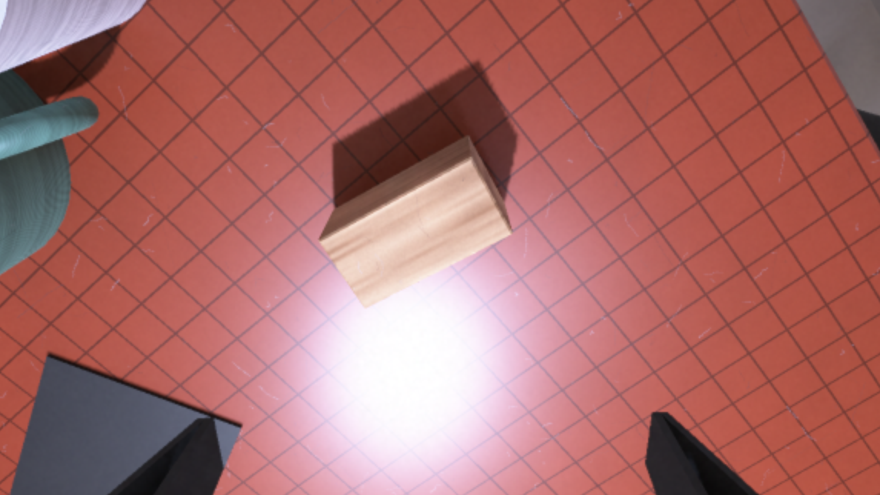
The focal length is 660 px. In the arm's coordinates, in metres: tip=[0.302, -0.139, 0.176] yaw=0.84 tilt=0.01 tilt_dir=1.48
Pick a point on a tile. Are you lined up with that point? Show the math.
Tile: pixel (95, 437)
Spot straight below the gripper: (439, 239)
Error right in the picture ≈ -0.160 m
Error up in the picture ≈ -0.107 m
Picture right, in the arm's axes = (cos(yaw), sin(yaw)) = (cos(0.84), sin(0.84)) = (0.667, 0.745)
Picture up, in the arm's axes = (-sin(yaw), cos(yaw)) = (-0.745, 0.667)
Move = error right × picture right + error up × picture up = -0.160 × (0.667, 0.745) + (-0.107) × (-0.745, 0.667) = (-0.027, -0.191) m
Target = tip + move = (0.302, -0.139) + (-0.027, -0.191) = (0.275, -0.330) m
Distance to move = √((-0.027)² + (-0.191)²) = 0.193 m
Lined up (within 0.02 m)? 0.193 ≥ 0.02, so no
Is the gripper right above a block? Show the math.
Block: pixel (416, 223)
Spot straight below the gripper: (439, 239)
Error right in the picture ≈ -0.007 m
Error up in the picture ≈ 0.005 m
Picture right, in the arm's axes = (cos(yaw), sin(yaw)) = (cos(0.84), sin(0.84)) = (0.667, 0.745)
Picture up, in the arm's axes = (-sin(yaw), cos(yaw)) = (-0.745, 0.667)
Move = error right × picture right + error up × picture up = -0.007 × (0.667, 0.745) + 0.005 × (-0.745, 0.667) = (-0.008, -0.002) m
Target = tip + move = (0.302, -0.139) + (-0.008, -0.002) = (0.294, -0.141) m
Distance to move = √((-0.008)² + (-0.002)²) = 0.008 m
Lined up (within 0.02 m)? 0.008 < 0.02, so yes
